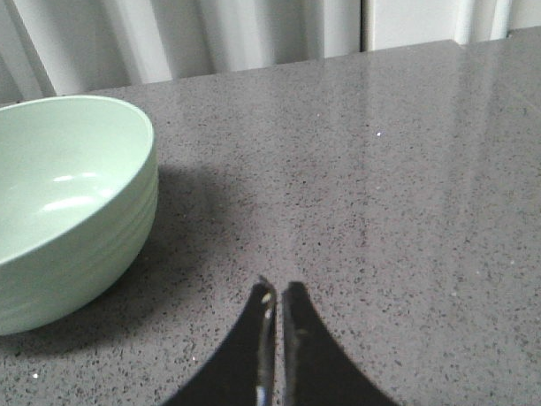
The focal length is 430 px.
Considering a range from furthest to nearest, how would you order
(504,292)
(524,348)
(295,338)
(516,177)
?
(516,177)
(504,292)
(524,348)
(295,338)

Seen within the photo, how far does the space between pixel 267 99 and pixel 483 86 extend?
24.5cm

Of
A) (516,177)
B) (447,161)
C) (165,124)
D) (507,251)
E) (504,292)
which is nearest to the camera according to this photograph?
(504,292)

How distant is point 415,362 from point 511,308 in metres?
0.071

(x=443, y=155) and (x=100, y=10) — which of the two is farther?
(x=100, y=10)

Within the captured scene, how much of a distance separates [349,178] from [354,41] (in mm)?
311

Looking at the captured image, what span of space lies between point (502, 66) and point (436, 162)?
22.4 cm

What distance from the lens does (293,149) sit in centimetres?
42.9

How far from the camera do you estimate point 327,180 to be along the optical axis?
381 millimetres

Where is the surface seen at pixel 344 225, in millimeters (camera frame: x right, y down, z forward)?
(57, 18, 333)

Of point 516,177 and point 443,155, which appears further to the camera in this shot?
point 443,155

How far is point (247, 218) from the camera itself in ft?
1.162

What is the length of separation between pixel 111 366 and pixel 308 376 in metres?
0.225

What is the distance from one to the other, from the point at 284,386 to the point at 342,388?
3.4cm

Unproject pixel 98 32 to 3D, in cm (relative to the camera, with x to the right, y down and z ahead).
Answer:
(-23.7, -23.5, 60.0)

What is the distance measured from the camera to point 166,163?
1.427ft

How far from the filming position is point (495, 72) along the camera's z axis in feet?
1.656

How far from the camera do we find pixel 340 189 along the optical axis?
369 millimetres

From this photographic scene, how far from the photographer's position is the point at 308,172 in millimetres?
394

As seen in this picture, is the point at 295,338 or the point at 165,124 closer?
the point at 295,338

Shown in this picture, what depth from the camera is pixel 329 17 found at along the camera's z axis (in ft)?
1.911

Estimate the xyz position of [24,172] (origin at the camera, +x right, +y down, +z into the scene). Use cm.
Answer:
(-20.1, -2.5, 35.9)

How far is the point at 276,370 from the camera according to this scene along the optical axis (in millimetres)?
102
